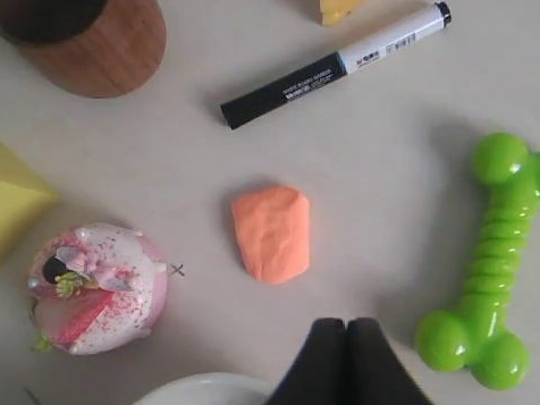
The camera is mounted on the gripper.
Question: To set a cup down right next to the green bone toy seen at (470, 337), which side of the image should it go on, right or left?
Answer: Right

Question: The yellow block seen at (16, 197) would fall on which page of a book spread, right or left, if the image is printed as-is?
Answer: Left

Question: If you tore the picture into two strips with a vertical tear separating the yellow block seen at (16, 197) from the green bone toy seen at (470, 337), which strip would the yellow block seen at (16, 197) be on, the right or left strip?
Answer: Left

